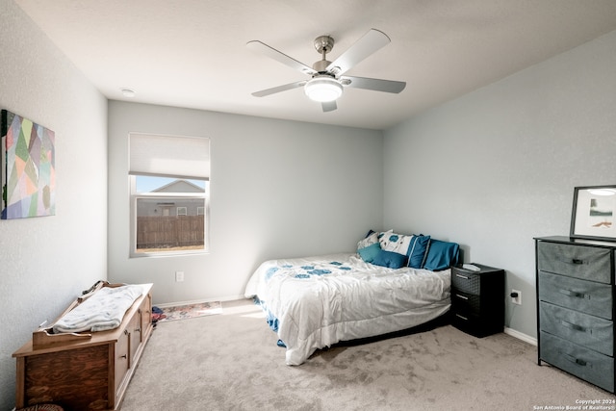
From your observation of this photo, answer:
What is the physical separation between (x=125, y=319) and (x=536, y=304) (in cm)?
326

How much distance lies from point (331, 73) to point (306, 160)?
236 centimetres

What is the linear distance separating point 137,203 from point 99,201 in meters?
0.47

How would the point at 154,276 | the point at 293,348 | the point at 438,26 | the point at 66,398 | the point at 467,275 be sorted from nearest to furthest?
the point at 66,398, the point at 438,26, the point at 293,348, the point at 467,275, the point at 154,276

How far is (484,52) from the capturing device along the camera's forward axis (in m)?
2.30

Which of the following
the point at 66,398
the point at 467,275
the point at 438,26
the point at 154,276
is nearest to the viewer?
the point at 66,398

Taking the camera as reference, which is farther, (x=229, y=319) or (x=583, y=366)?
(x=229, y=319)

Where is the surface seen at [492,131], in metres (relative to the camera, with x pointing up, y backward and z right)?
(0.78, -2.95, 1.95)

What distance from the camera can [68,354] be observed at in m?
1.67

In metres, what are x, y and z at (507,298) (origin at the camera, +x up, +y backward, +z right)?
(-0.94, -2.82, 2.02)

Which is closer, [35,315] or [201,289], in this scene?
[35,315]

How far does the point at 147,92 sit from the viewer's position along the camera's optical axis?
3121 mm

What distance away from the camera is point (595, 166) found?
85.9 inches

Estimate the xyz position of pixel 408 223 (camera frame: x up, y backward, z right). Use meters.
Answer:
(-0.27, -4.17, 1.50)

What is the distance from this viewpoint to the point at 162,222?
3.69 meters

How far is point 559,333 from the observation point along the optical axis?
2105 mm

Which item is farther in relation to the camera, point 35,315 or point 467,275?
point 467,275

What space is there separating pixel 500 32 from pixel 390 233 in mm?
2694

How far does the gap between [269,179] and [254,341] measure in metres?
2.16

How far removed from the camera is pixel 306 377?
2137 millimetres

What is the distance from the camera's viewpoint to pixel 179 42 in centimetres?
214

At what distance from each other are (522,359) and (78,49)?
4.43 metres

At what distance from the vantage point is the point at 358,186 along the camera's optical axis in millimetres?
4578
